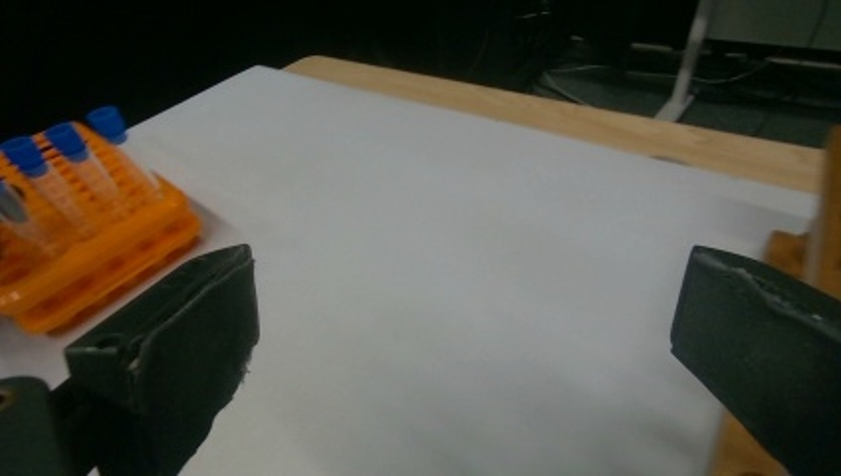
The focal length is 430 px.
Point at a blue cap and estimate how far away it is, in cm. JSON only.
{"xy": [106, 121], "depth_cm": 26.2}
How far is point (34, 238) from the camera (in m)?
0.283
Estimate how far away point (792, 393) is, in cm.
6.5
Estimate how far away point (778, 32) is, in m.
1.271
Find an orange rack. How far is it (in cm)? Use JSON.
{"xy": [56, 288], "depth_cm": 26.8}
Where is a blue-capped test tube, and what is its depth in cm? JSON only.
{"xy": [62, 133], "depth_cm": 24.9}
